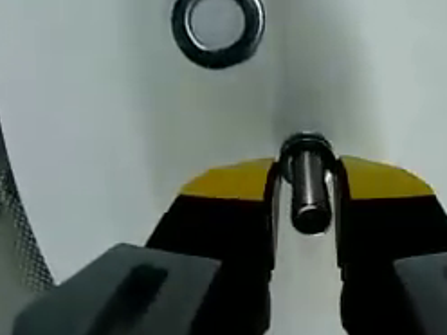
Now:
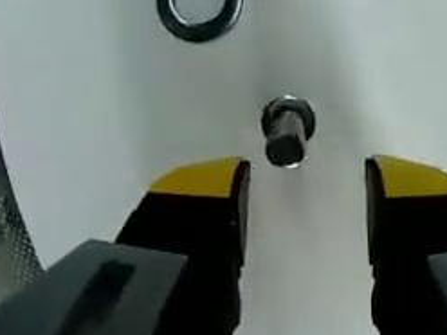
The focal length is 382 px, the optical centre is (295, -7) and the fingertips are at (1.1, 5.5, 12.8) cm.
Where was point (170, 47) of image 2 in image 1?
[185, 69]
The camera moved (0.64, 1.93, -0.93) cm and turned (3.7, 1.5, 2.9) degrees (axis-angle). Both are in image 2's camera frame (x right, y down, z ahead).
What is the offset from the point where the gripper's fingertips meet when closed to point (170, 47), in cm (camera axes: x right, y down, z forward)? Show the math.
Same point in image 1: (185, 69)
Lens distortion: small
Without the rotation = (185, 69) rotated by (-3.7, -1.5, -2.9) degrees = (177, 102)
Parallax in y = 102 - 47 = 55 px
Pixels from centre = 102 - (-7) = 109 px
Depth = (focal length * move down - pixels from centre * move ahead) / parallax = (382 * 1.93 - 109 * (-0.93)) / 55 = (737.26 - (-101.37)) / 55 = 838.63 / 55 = 15.2 cm
Right of the camera ≈ -5.2 cm
Down from the camera ≈ 2.3 cm
From the fingertips = (right, down, depth) - fingertips = (-5.2, 2.3, 15.2) - (1.1, 5.5, 12.8) = (-6.3, -3.2, 2.4) cm
Between the fingers? no
